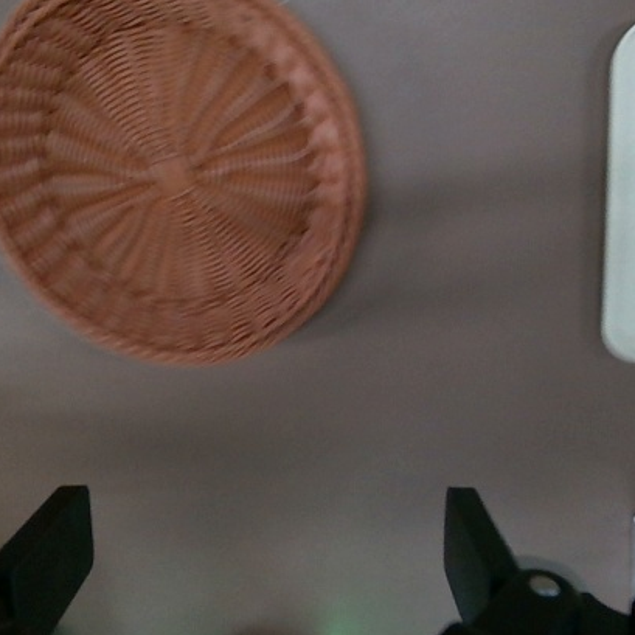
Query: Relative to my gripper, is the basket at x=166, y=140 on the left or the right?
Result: Left
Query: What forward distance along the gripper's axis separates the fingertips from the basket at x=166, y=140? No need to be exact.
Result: 33 cm
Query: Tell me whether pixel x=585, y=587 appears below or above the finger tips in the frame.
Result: Below
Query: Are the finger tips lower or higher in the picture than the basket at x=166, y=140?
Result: Lower
